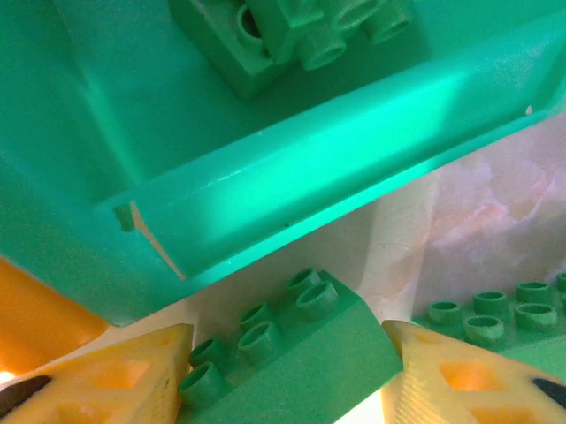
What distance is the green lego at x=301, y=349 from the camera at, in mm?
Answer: 73 mm.
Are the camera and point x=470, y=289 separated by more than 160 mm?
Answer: No.
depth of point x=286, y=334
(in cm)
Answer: 8.1 cm.
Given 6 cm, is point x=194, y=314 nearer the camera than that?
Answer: No.
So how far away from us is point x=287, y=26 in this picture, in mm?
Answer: 62 mm.
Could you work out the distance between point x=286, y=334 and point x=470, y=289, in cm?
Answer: 7.1 cm.
